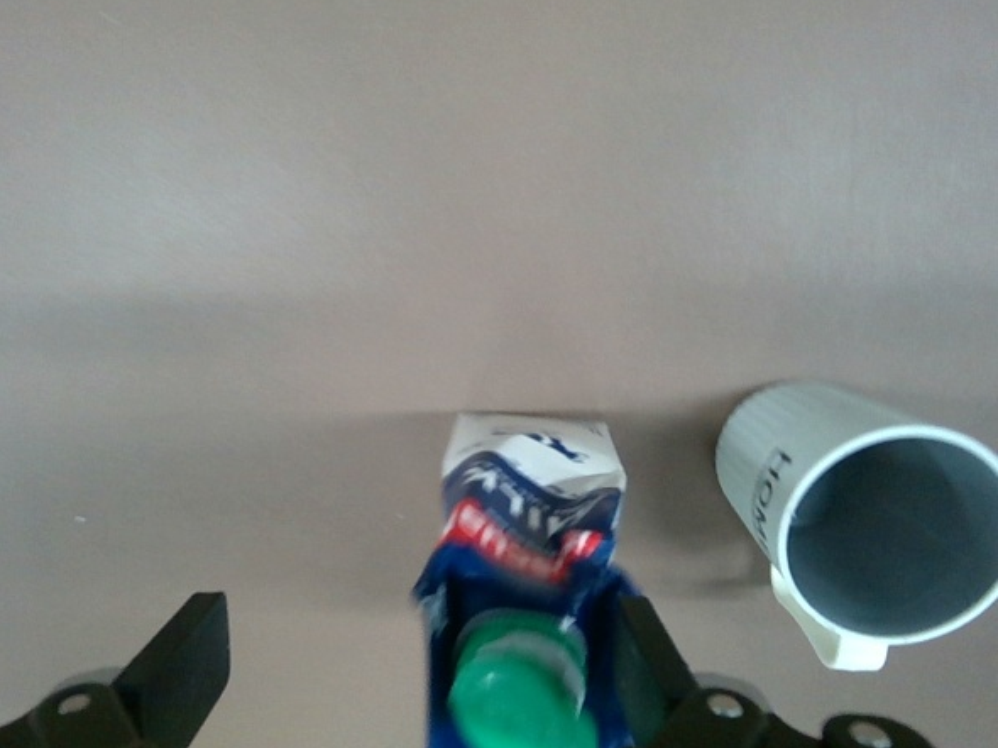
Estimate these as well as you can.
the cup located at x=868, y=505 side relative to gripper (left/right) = right
